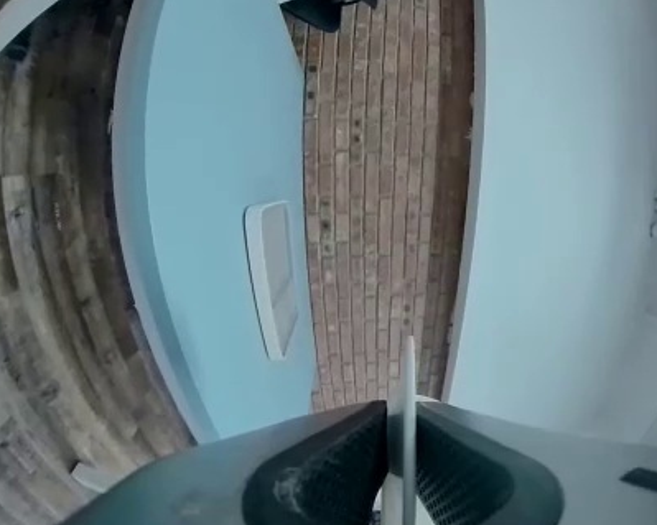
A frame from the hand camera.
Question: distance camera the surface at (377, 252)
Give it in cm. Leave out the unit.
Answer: 103.8

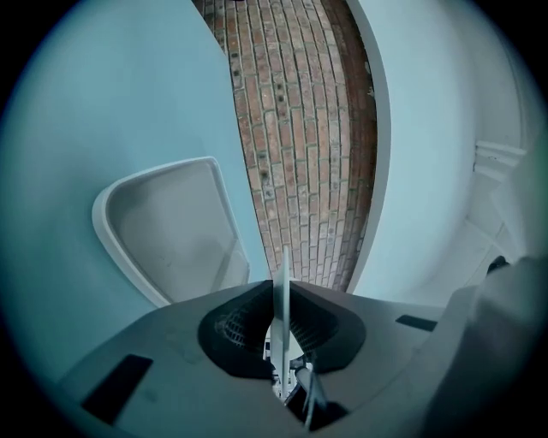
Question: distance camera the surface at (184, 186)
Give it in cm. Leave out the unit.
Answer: 14.9

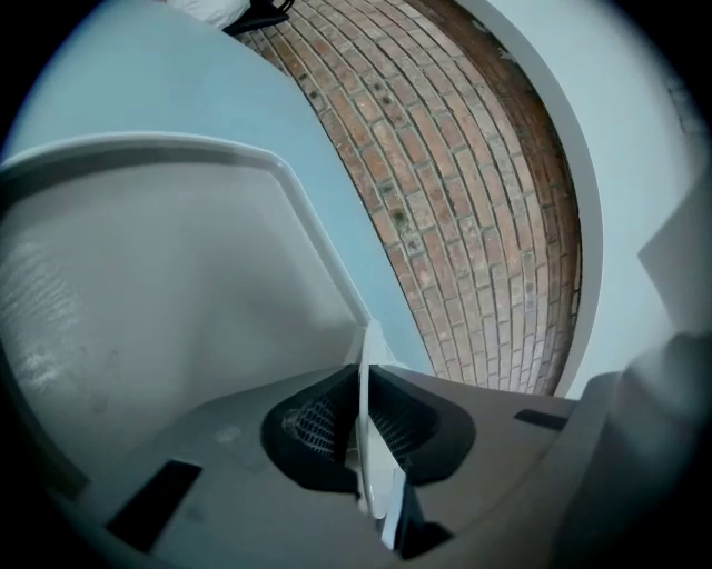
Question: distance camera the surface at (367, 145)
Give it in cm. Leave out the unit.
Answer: 41.1

